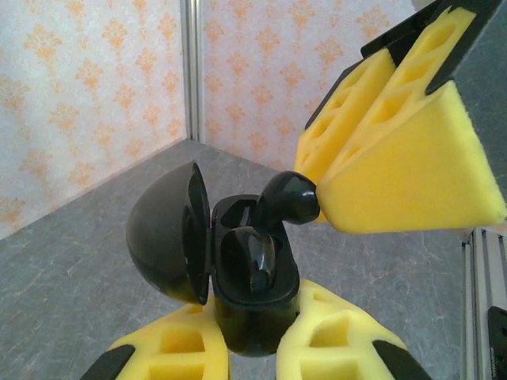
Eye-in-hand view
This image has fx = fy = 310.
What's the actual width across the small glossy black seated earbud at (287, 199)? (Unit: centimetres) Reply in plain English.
I'd put it at 1.6 centimetres.
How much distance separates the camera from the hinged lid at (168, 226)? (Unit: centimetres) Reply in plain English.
That's 6.3 centimetres.
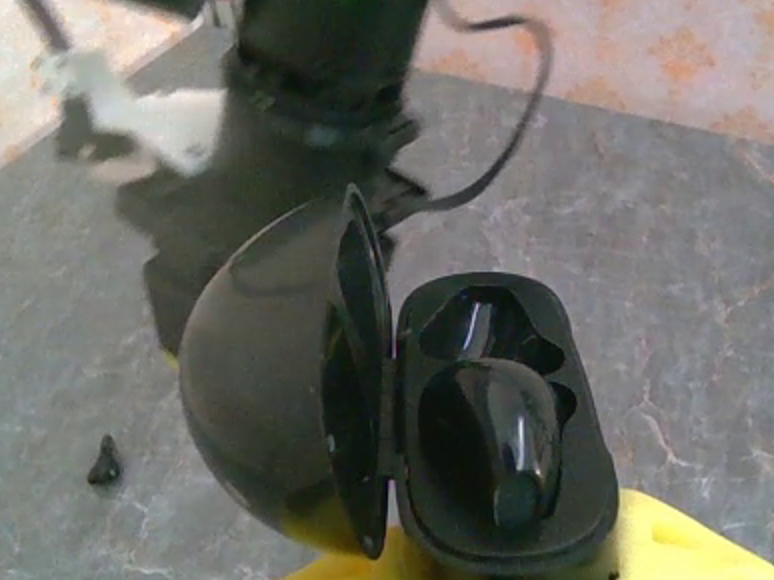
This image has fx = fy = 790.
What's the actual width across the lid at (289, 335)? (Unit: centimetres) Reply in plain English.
I'd put it at 1.9 centimetres.
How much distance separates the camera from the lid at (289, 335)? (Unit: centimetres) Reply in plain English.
That's 6.4 centimetres.
